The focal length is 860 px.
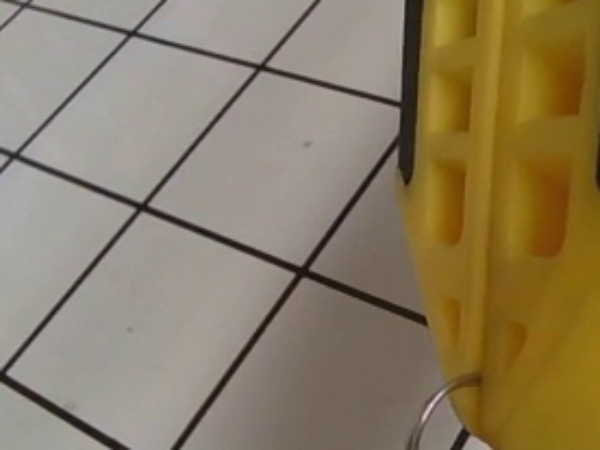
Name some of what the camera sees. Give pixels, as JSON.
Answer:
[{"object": "keyring", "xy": [411, 446]}]

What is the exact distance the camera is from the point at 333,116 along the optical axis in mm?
424

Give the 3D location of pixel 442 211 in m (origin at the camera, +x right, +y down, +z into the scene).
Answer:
(0.018, -0.002, 0.107)

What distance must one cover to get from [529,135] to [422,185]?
24 mm

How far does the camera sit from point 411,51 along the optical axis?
11.6 cm

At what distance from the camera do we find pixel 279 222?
0.392m

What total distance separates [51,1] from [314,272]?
307 millimetres

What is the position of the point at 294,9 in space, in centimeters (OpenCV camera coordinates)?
(-0.2, -11.9, 48.7)

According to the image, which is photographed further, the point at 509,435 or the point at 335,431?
the point at 335,431

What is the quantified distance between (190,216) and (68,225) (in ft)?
0.216

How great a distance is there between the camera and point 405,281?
0.349 meters

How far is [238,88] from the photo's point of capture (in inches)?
18.14

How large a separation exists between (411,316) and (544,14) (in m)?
0.259

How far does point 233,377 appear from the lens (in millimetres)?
349

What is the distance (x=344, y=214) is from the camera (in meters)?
0.382

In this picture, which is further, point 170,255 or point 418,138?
point 170,255

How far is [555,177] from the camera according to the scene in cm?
8.6

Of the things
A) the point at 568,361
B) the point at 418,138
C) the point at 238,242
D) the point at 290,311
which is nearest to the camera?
the point at 568,361
